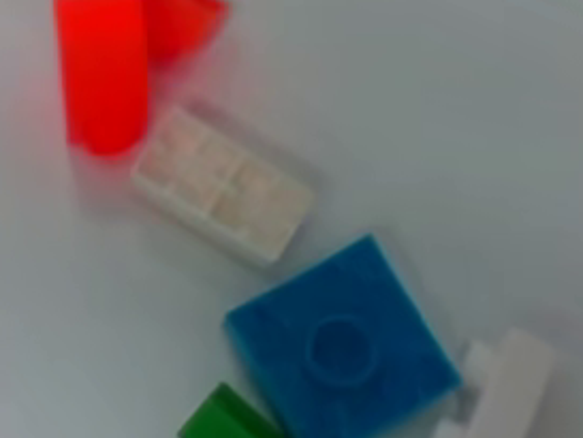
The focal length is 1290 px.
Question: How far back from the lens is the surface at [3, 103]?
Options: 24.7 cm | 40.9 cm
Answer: 24.7 cm

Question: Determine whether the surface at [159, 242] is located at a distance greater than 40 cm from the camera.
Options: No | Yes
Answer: No

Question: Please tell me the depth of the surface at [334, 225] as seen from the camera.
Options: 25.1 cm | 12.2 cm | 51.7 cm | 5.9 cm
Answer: 25.1 cm

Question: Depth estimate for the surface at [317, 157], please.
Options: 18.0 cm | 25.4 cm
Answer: 25.4 cm

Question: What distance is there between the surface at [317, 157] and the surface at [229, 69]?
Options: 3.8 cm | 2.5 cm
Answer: 2.5 cm

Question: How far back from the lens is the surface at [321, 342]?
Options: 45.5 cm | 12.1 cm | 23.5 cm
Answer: 23.5 cm

